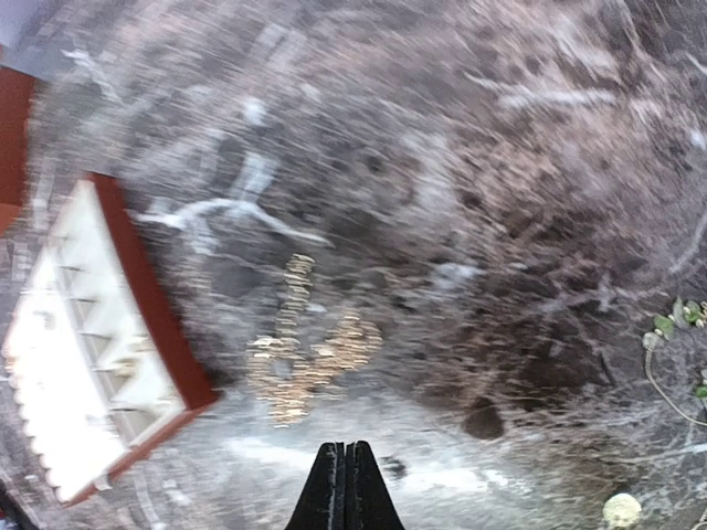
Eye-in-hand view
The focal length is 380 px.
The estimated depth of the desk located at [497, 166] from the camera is 0.128 metres.
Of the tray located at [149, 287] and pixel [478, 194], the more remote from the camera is the tray located at [149, 287].
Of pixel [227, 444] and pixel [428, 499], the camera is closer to pixel [428, 499].
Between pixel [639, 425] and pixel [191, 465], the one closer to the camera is pixel [639, 425].
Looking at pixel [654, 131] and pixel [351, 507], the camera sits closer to pixel [351, 507].
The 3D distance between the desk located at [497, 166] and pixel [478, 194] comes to 0.013 metres.
